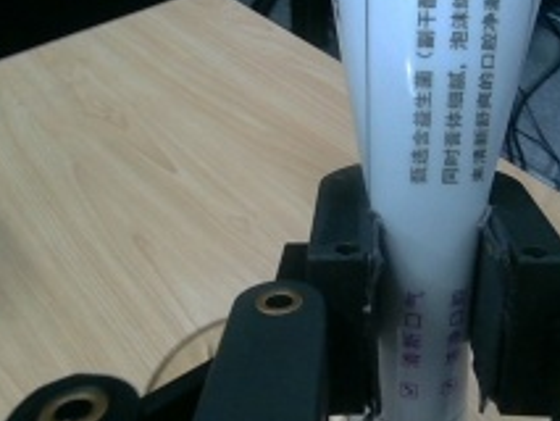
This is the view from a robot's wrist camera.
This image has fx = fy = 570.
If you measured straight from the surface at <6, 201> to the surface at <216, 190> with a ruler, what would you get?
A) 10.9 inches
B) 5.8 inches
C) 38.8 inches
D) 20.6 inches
B
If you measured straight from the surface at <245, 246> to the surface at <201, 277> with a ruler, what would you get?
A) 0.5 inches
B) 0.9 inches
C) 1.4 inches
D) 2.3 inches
C
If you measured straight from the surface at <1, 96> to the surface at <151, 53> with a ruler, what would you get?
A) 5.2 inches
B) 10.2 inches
A
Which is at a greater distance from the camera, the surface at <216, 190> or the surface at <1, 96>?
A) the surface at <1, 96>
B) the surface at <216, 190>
A
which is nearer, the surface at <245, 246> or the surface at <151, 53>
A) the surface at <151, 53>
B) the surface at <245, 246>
B
